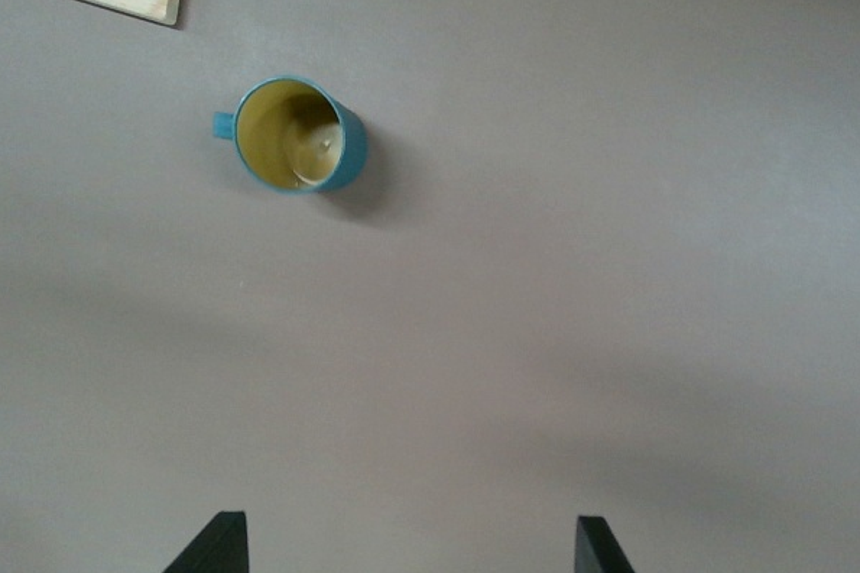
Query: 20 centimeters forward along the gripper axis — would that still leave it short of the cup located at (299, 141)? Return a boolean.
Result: True
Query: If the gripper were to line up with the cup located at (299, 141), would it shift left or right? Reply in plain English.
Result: With the gripper as reference, the cup located at (299, 141) sits to the left.
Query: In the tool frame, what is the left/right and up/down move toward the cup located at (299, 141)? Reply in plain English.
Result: Aligning the claw with the cup located at (299, 141) in the gripper frame takes 11.9 centimeters left and 18.0 centimeters up.
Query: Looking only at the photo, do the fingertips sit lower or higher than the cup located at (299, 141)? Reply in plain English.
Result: In the photo, the fingertips appear lower than the cup located at (299, 141).
